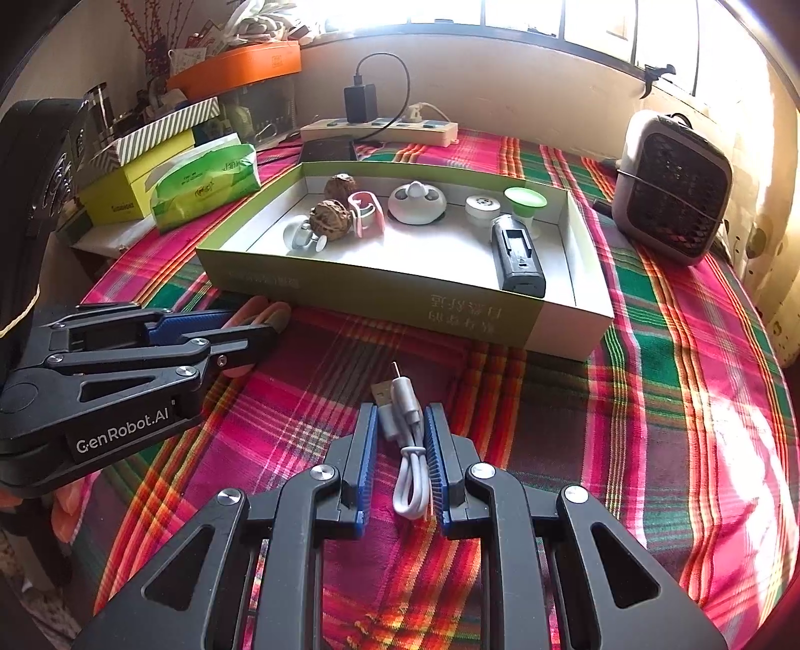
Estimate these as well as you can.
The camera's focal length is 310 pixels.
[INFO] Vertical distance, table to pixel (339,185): 0.026 m.
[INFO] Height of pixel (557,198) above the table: 0.028 m.
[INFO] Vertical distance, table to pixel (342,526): 0.044 m.
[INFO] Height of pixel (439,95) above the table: 0.059 m.
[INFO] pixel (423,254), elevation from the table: 0.000 m.
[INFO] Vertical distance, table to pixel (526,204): 0.031 m.
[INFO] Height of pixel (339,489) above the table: 0.039 m.
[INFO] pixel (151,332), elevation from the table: 0.040 m.
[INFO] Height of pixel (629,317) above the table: 0.000 m.
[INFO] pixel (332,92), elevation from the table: 0.071 m.
